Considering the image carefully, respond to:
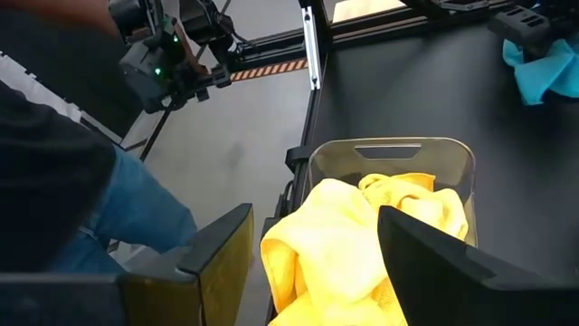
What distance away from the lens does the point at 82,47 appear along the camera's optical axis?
212.0 cm

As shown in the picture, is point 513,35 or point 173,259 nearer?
point 173,259

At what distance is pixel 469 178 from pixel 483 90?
0.752 feet

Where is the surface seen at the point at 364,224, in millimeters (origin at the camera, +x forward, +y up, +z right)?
(262, -53, 66)

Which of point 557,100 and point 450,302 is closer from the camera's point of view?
point 450,302

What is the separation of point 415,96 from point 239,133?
150.0cm

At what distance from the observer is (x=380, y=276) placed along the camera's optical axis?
0.221 meters

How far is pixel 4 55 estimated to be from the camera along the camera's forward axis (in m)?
1.682

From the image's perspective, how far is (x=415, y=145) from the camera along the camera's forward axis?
1.062 feet

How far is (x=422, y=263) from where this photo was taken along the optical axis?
77 millimetres

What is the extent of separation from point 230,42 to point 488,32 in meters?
0.515

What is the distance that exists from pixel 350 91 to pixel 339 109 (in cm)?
4.6

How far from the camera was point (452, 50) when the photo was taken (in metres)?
0.507

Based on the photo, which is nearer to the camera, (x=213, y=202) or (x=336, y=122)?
(x=336, y=122)

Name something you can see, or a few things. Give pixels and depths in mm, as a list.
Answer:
- basket [393,144]: 332 mm
- yellow towels [335,236]: 236 mm

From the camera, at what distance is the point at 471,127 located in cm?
41.5

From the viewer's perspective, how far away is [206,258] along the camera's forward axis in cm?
6.4

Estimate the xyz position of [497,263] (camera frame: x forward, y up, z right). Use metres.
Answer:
(0.064, -0.022, 0.046)
